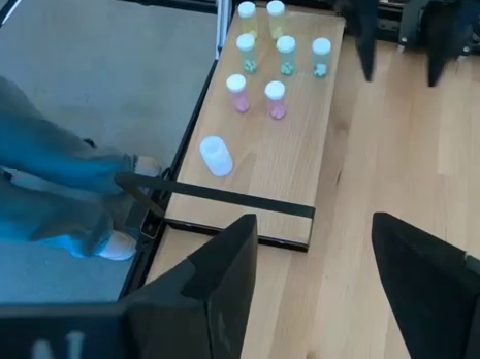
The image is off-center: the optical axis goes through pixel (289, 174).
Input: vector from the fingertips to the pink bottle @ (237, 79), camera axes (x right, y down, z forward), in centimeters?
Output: (-8.1, -14.5, 35.4)
